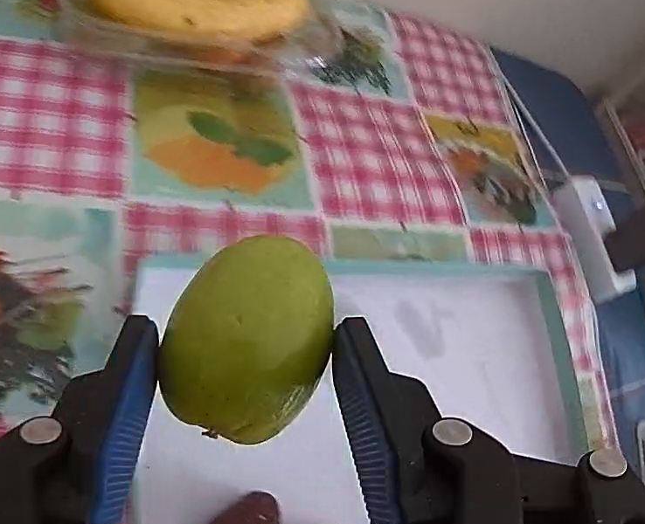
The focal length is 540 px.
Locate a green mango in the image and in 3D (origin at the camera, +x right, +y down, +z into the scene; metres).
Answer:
(246, 347), at (-0.015, 0.018, 0.108)

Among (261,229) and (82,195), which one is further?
(261,229)

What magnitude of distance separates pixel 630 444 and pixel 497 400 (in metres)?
0.18

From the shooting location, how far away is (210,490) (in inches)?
9.63

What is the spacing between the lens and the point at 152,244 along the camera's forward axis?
28.2cm

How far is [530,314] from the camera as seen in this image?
1.273ft

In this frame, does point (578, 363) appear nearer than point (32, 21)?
No

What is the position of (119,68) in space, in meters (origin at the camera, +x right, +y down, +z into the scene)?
(-0.135, -0.128, 0.323)

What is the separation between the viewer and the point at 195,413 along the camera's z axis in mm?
112

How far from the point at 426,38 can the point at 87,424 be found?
50.6 cm

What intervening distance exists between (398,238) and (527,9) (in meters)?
0.36

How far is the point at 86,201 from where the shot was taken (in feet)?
0.89

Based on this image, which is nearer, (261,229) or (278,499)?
(278,499)

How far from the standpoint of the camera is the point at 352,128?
15.45 inches

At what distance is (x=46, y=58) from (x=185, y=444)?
0.26m

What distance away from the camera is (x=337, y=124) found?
38.9 cm

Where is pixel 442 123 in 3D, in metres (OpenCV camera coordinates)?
(0.108, -0.118, 0.453)

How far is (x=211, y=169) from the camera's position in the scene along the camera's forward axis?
31.6 cm
